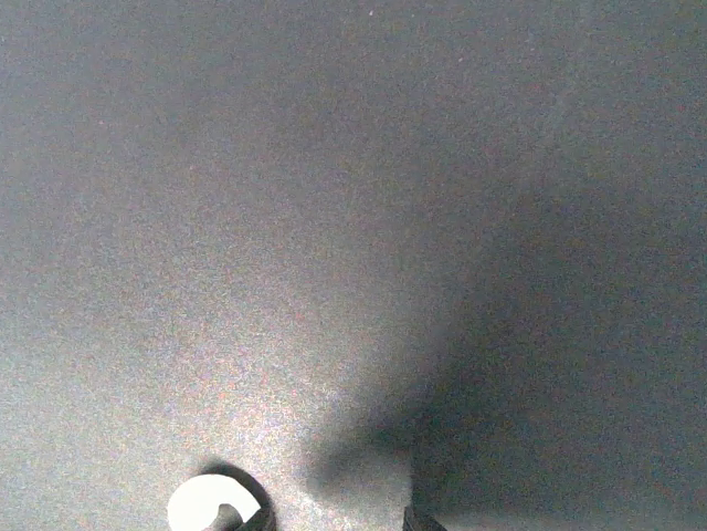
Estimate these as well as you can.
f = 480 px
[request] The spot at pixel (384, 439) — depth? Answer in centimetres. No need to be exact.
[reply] 12 centimetres
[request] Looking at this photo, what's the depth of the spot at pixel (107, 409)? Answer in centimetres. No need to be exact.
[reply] 14 centimetres
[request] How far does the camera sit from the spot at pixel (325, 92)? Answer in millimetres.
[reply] 117 millimetres
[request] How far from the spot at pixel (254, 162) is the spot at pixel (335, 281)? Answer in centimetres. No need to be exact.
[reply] 4 centimetres
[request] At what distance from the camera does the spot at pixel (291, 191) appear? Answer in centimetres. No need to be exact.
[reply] 12 centimetres
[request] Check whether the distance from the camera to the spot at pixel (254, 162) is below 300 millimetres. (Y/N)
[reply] Y
